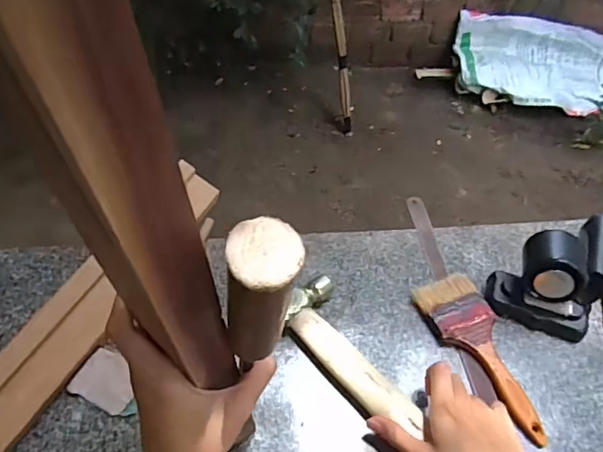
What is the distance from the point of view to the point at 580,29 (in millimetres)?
2294

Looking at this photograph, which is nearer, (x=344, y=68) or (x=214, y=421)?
(x=214, y=421)

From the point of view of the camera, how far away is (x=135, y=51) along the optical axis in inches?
5.72

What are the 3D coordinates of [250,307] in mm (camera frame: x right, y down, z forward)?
(-26, 41, 261)

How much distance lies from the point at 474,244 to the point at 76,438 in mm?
485

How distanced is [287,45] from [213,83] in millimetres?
378

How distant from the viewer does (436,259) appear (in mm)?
615

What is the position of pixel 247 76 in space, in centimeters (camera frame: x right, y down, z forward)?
(-24.9, -68.8, 234.7)

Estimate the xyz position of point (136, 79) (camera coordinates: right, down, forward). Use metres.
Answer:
(-0.049, -0.043, 0.150)

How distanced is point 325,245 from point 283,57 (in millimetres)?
1918

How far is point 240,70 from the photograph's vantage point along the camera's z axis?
7.741 feet

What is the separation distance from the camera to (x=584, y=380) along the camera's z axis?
0.53 m

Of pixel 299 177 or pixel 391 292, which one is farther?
pixel 299 177

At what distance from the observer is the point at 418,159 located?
2.12 metres

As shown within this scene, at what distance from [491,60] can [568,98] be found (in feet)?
1.19

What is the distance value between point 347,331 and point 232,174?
1.58m

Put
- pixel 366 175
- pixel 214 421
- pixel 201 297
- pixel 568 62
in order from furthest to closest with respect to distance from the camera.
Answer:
1. pixel 568 62
2. pixel 366 175
3. pixel 214 421
4. pixel 201 297

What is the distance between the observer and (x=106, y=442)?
48.1 cm

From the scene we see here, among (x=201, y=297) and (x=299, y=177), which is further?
(x=299, y=177)

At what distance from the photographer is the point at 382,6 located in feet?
7.25

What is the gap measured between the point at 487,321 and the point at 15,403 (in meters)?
0.48

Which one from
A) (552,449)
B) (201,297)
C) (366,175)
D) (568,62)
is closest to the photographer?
(201,297)

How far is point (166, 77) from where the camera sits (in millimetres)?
2405
